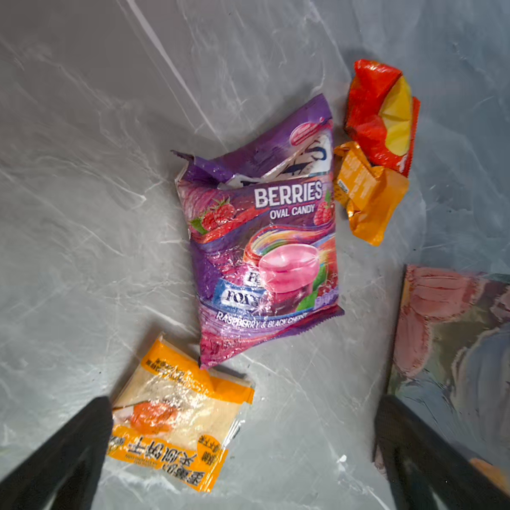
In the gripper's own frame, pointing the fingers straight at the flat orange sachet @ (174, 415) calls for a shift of 1.8 inches left and 3.4 inches down.
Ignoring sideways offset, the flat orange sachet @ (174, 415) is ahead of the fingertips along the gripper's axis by 2.4 inches.
